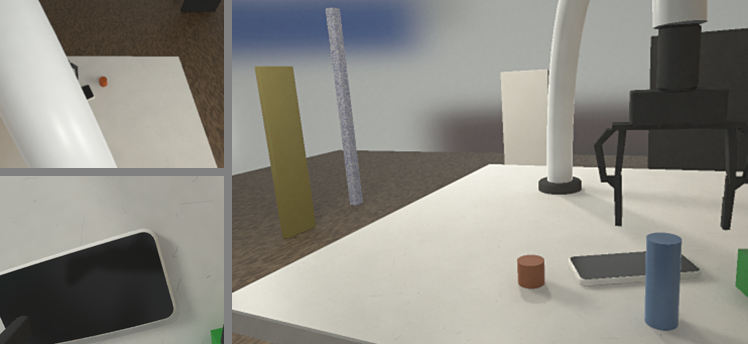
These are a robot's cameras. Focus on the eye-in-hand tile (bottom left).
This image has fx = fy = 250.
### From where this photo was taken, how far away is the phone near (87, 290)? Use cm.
18.2

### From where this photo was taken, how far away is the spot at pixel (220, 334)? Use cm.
17.4

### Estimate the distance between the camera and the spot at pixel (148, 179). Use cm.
16.8

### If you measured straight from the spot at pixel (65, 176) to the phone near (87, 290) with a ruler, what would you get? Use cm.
8.4

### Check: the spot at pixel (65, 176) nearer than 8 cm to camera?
nope

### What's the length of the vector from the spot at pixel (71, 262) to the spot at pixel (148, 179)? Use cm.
7.9

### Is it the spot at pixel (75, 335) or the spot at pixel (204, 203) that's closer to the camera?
spot at pixel (204, 203)

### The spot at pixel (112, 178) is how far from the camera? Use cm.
17.1

